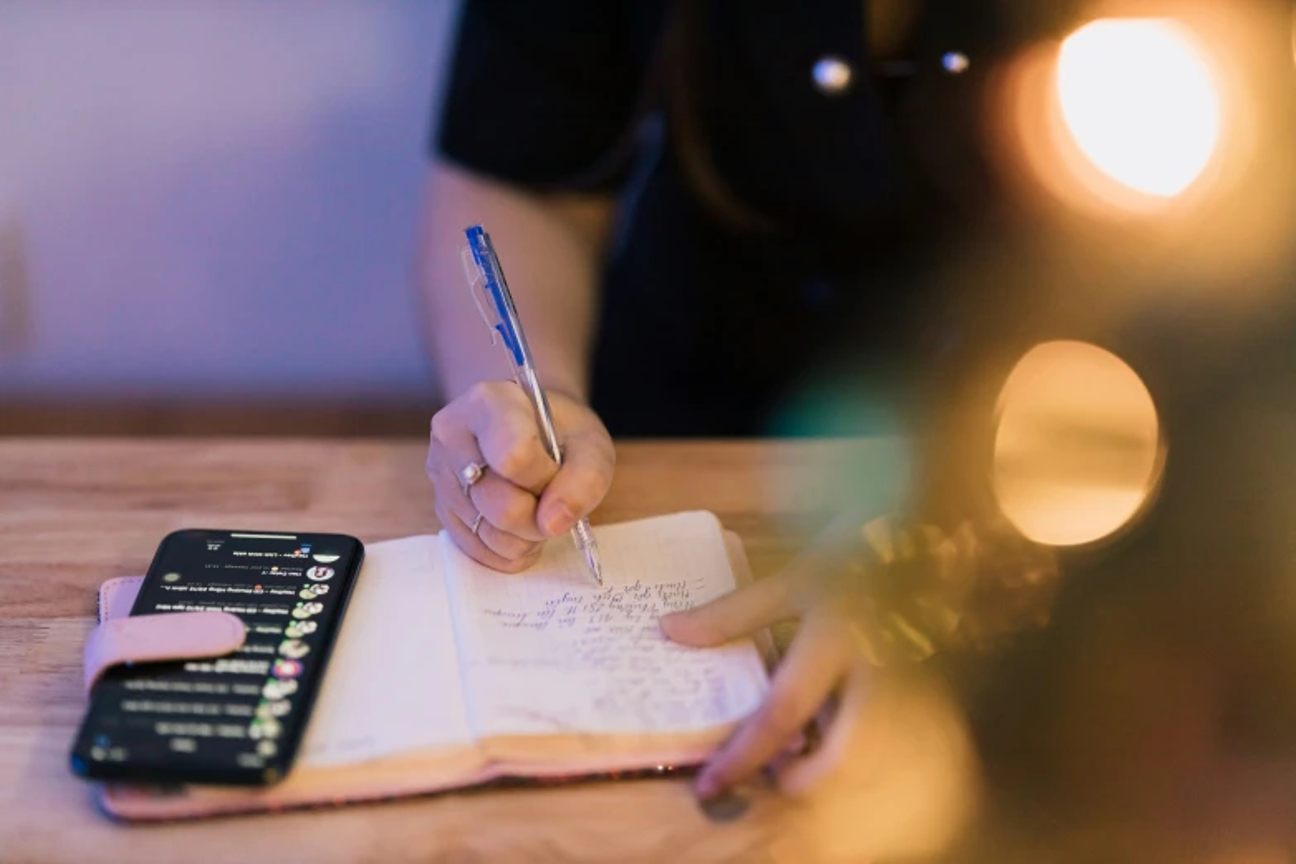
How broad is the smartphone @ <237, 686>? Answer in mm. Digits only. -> 74
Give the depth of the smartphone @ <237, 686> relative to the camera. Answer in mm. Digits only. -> 586
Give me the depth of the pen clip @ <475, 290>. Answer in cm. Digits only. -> 67
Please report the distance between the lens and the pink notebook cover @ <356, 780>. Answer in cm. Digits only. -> 57
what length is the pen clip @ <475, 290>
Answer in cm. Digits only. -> 4
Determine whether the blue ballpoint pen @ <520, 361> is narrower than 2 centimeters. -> Yes
